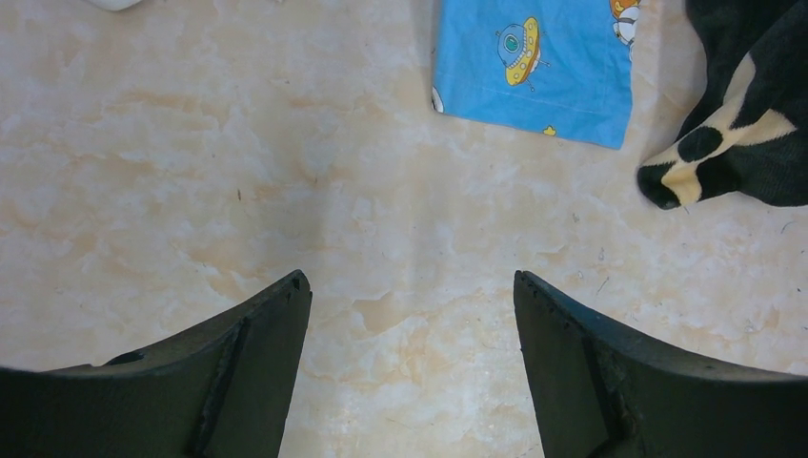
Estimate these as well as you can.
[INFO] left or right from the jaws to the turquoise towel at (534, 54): Right
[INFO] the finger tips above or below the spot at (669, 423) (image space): Above
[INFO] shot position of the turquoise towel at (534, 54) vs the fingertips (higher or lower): Higher
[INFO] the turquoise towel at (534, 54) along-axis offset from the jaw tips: 242 millimetres
